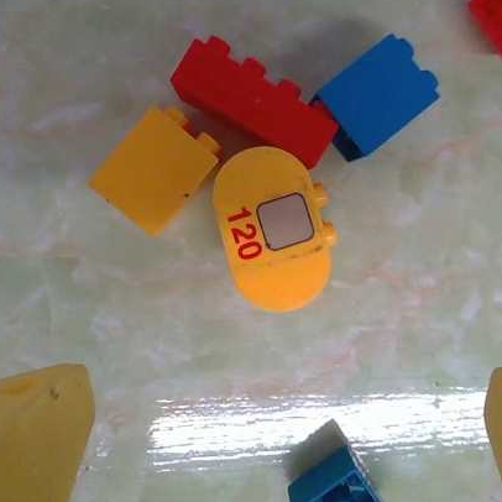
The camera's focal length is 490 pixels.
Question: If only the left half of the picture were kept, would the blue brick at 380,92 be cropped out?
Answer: yes

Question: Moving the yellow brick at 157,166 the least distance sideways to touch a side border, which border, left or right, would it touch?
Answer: left

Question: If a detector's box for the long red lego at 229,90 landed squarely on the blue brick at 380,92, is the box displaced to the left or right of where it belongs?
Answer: right

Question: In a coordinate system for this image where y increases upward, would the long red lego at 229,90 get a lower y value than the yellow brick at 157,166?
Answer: no

